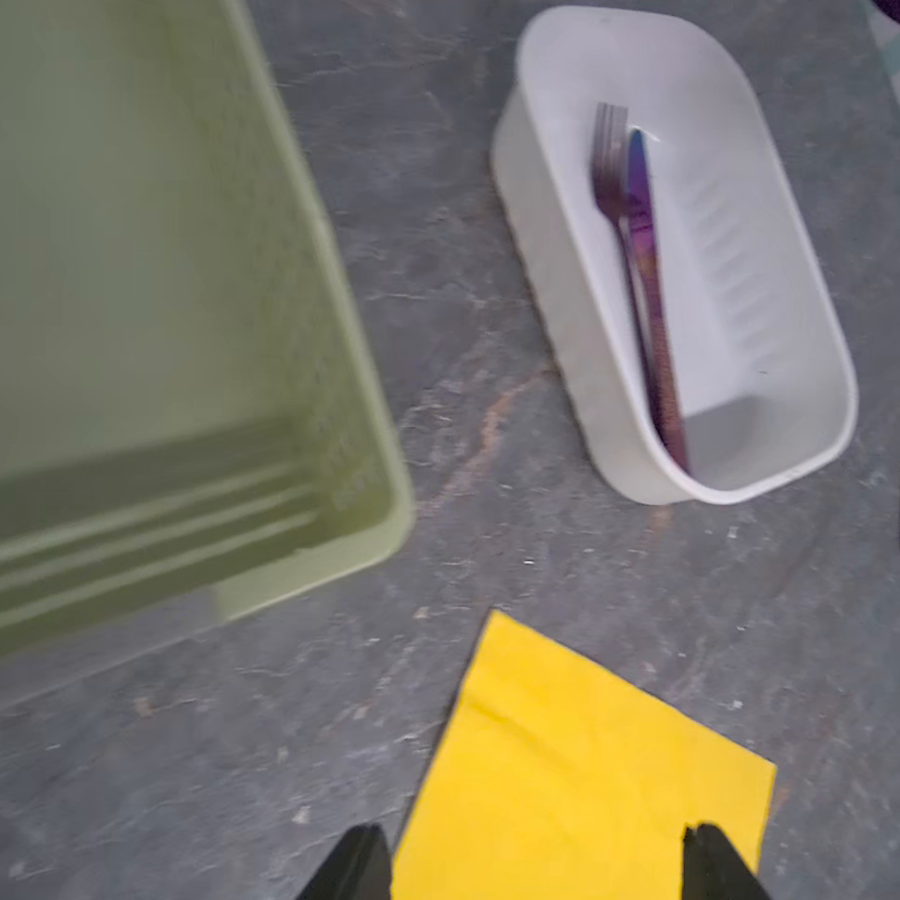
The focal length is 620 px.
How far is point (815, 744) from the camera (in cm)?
38.3
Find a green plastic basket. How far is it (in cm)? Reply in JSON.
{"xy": [10, 401], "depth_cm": 22.7}
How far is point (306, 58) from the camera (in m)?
0.310
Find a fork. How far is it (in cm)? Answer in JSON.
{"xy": [615, 200], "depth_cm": 38.3}
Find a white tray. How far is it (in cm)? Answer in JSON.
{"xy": [764, 371], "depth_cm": 39.9}
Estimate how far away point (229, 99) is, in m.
0.231
